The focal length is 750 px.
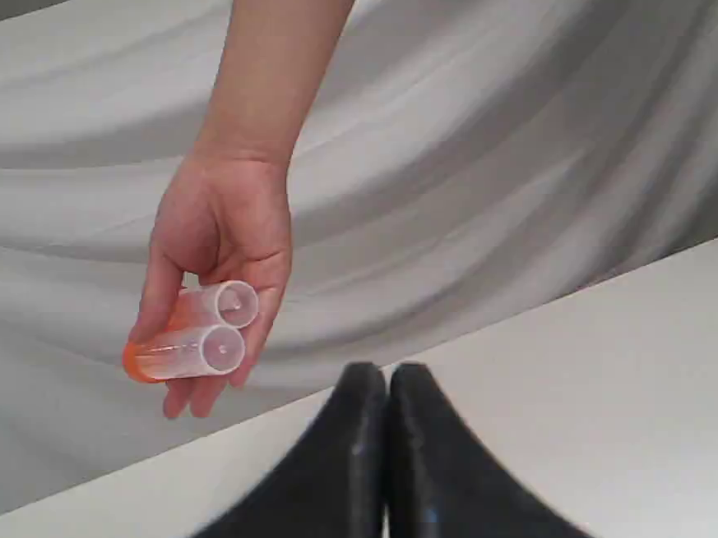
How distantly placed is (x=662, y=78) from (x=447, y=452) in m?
1.245

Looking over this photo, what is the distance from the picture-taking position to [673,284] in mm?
629

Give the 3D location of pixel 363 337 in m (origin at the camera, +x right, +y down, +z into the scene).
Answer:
(0.009, 0.123, 1.357)

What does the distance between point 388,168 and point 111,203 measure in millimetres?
469

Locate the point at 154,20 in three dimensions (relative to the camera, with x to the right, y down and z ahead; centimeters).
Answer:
(-32.6, -39.8, 119.7)

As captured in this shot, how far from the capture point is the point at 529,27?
112.6 cm

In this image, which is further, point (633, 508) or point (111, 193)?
point (111, 193)

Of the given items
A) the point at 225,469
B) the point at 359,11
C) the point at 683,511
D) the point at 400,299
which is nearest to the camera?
the point at 683,511

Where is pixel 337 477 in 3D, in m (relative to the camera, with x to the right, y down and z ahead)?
(-0.002, 0.022, 0.081)

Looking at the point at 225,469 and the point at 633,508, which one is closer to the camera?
the point at 633,508

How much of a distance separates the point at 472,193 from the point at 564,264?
22.1 centimetres

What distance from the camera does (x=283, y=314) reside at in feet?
4.380

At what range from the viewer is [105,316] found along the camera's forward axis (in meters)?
1.348

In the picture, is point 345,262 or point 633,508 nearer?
point 633,508

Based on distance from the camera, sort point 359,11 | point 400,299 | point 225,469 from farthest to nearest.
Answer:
1. point 400,299
2. point 359,11
3. point 225,469

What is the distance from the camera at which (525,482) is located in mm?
489

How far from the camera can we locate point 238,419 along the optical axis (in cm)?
141.2

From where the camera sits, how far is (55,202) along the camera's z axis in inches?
50.39

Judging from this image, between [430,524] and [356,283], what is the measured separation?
49.04 inches

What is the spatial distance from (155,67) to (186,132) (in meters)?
0.112

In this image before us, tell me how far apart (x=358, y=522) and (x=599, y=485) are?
42.8 centimetres

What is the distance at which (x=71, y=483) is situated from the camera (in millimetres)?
1452

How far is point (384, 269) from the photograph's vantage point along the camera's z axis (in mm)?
1310
